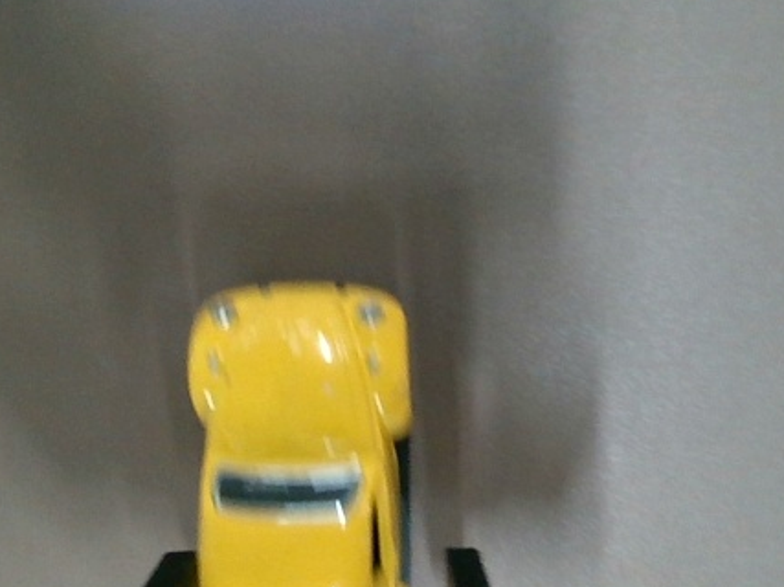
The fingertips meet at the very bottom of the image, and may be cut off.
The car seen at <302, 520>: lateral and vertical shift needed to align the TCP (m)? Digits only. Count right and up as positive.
[-0.002, 0.028]
